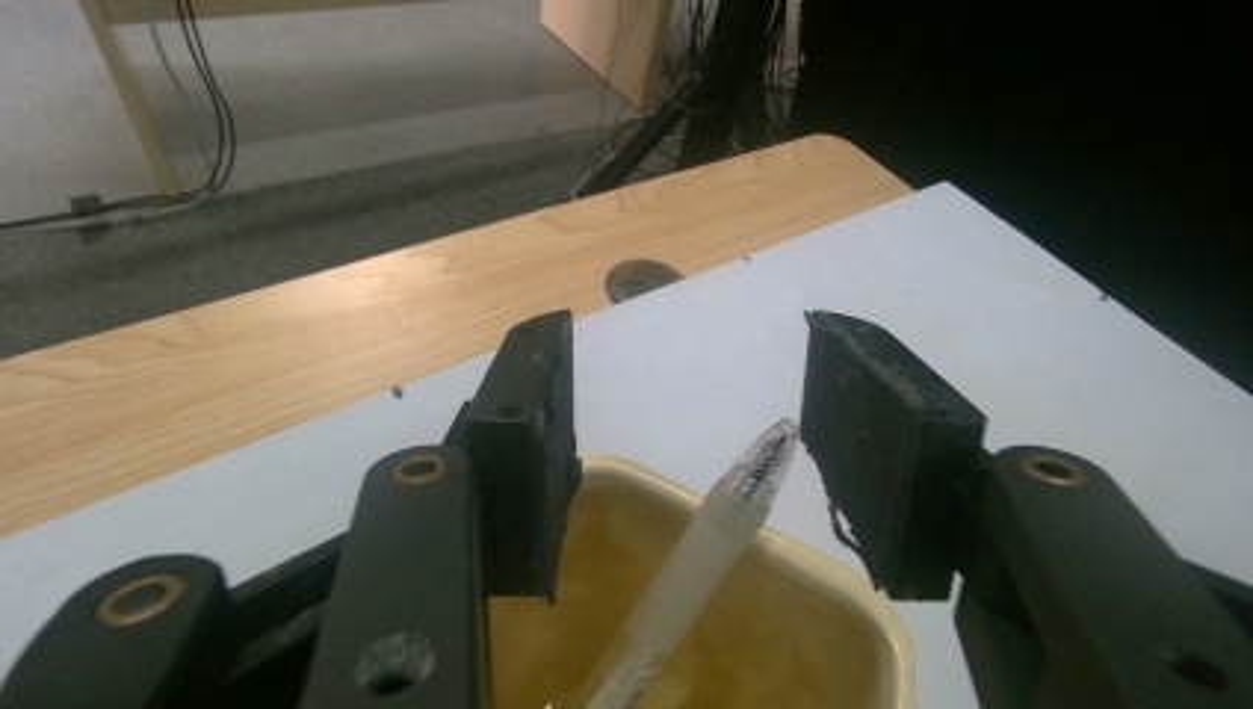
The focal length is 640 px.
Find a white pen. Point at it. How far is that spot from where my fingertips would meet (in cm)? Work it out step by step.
Where the fingertips would meet: pixel (683, 365), depth ≈ 11.2 cm
White pen: pixel (728, 521), depth ≈ 12.7 cm
Ahead = object depth - fingertip depth = 12.7 - 11.2 = 1.5 cm
Right of the fingertips ≈ 1.0 cm
Down from the fingertips ≈ 3.1 cm
Distance = sqrt(ahead^2 + right^2 + down^2) = sqrt(1.5^2 + 1.0^2 + 3.1^2) = 3.6 cm
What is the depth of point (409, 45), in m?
1.840
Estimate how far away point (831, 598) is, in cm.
12.5
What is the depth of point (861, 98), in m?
1.139
